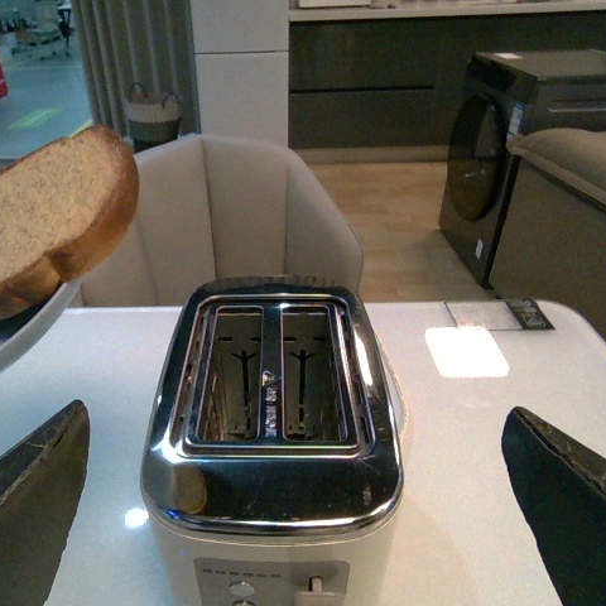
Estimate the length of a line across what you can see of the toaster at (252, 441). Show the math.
Actual size ≈ 14.9 cm
Edge pixels: (147, 441), (398, 441)
Size in the image = 398 − 147 = 251 px
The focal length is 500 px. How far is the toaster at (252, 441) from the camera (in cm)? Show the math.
Distance from the camera = focal length × actual size / size in the image = 500 × 14.9 / 251 = 29.7 cm
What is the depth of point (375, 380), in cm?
33.9
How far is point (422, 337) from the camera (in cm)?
68.8
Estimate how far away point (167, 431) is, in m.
0.306
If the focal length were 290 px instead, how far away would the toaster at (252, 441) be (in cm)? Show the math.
Distance from the camera = focal length × actual size / size in the image = 290 × 14.9 / 251 = 17.2 cm
